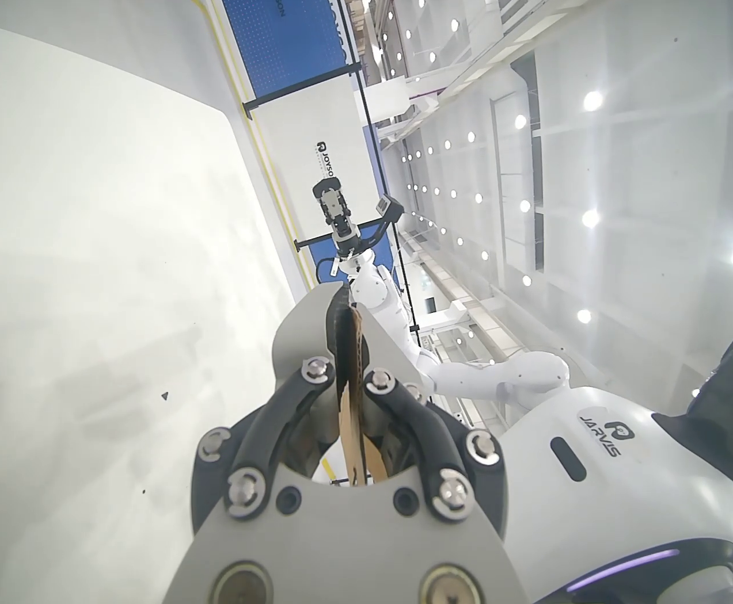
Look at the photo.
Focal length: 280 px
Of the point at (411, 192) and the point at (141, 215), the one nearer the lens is the point at (141, 215).
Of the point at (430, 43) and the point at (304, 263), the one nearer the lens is the point at (304, 263).
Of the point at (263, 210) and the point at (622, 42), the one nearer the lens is the point at (263, 210).
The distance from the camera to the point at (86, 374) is 0.19 m.
